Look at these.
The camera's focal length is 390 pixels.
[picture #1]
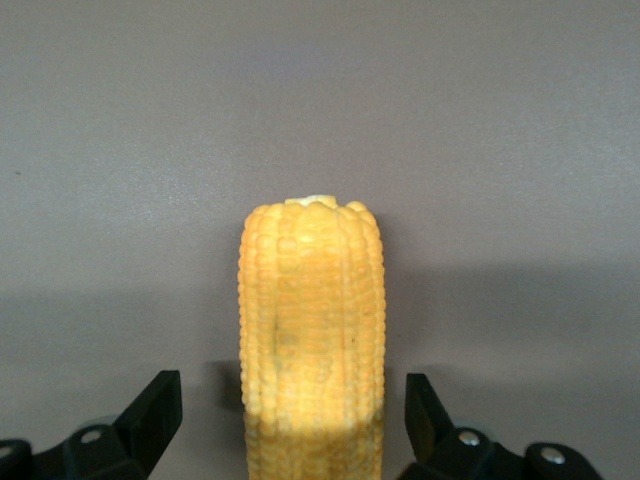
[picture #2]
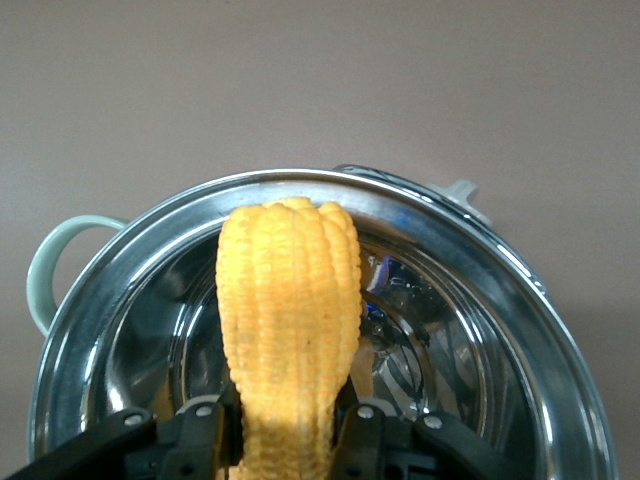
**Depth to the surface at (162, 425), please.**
0.116 m

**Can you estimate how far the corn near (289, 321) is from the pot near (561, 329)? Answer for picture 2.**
0.094 m

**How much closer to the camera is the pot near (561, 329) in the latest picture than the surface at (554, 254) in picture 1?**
0.025 m

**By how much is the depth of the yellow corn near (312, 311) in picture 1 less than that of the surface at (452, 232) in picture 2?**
0.025 m

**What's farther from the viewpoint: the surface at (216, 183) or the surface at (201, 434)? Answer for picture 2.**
the surface at (216, 183)

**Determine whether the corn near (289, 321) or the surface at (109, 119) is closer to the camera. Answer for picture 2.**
the corn near (289, 321)

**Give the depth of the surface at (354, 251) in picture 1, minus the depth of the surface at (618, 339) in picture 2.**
-0.130 m

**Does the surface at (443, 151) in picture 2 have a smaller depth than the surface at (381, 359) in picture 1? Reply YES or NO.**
NO

